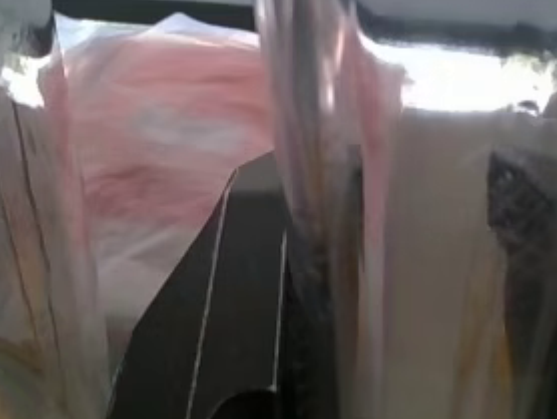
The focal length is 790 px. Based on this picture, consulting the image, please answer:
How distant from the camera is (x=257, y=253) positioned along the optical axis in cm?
7.4

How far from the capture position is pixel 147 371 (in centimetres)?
6.6

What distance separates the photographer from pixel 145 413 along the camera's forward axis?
0.063 m

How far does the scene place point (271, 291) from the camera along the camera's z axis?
7.0 centimetres
